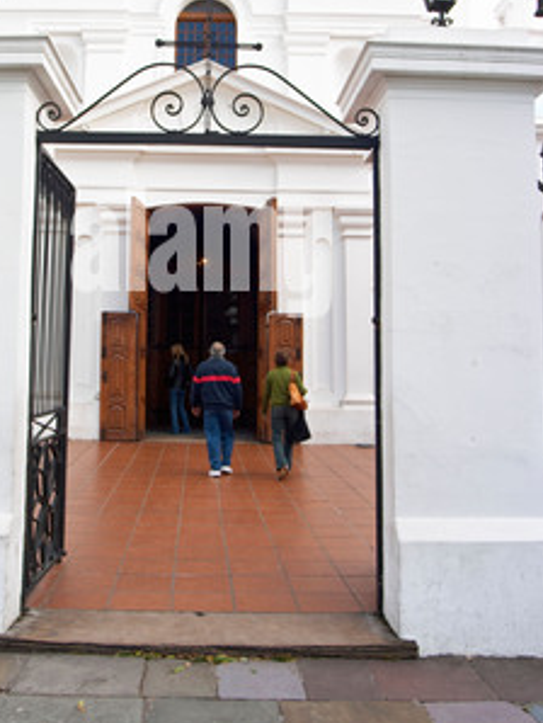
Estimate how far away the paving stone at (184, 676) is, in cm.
360.4
